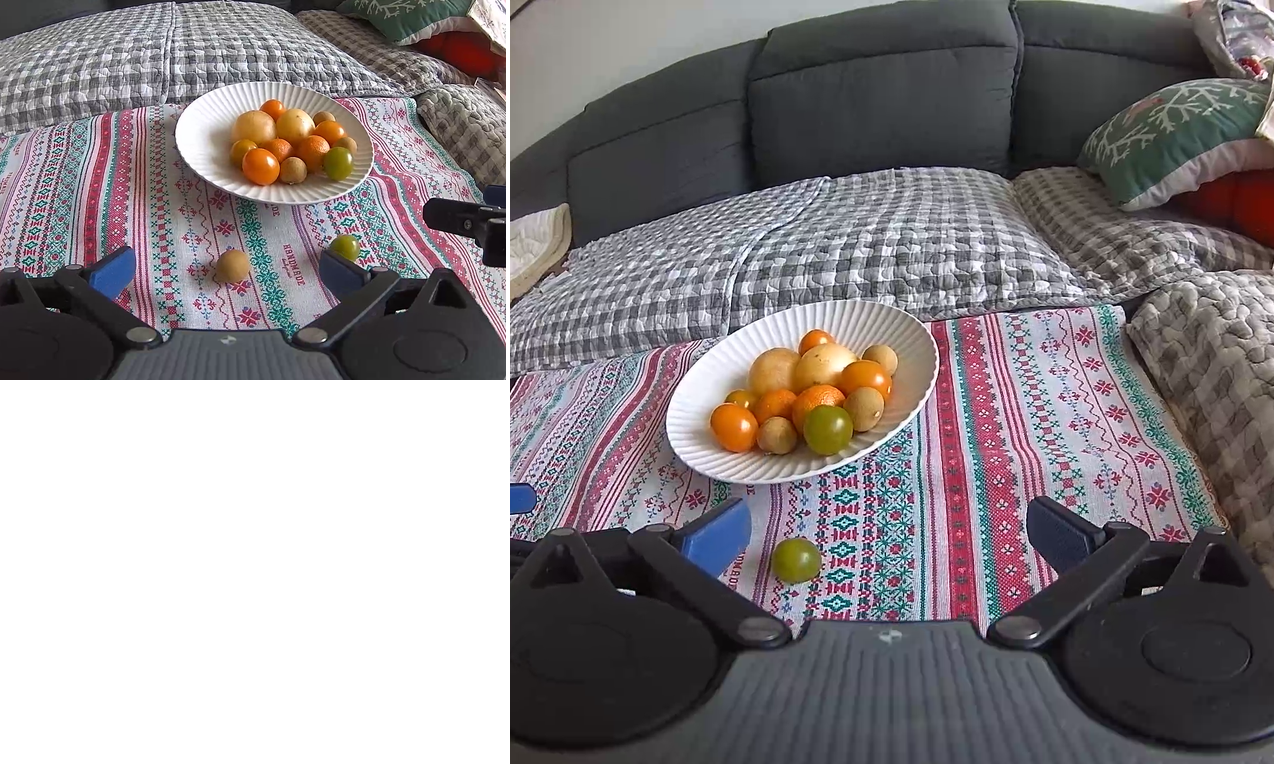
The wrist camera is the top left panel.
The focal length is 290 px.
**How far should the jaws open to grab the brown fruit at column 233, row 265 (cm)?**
2.7 cm

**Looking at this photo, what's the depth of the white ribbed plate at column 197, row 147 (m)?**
0.294 m

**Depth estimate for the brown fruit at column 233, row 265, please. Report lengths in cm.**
21.2 cm

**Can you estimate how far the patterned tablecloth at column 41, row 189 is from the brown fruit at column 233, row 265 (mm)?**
235 mm

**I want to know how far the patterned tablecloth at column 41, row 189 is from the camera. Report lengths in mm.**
283 mm

